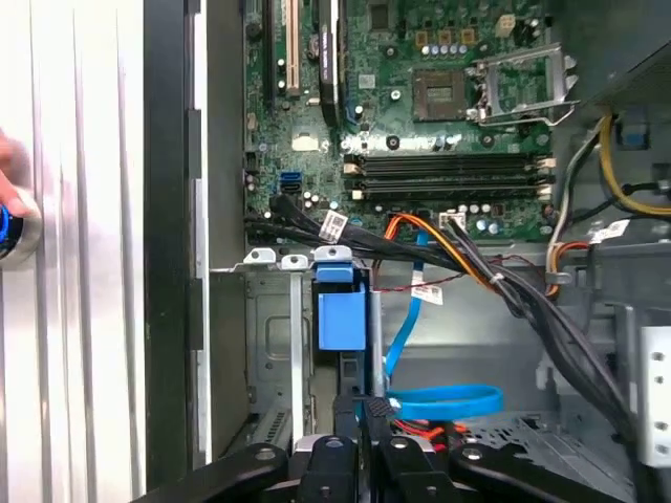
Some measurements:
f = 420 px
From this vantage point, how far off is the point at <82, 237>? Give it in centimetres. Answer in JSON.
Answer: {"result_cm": 36.5}
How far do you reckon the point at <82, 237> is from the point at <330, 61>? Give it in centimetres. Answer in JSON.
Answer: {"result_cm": 26.4}
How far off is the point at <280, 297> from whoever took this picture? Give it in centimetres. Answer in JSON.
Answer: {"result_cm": 35.0}
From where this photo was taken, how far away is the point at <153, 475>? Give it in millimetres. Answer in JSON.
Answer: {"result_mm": 177}
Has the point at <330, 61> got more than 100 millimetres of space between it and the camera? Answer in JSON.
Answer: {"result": true}
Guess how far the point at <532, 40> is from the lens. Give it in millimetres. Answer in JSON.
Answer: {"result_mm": 328}
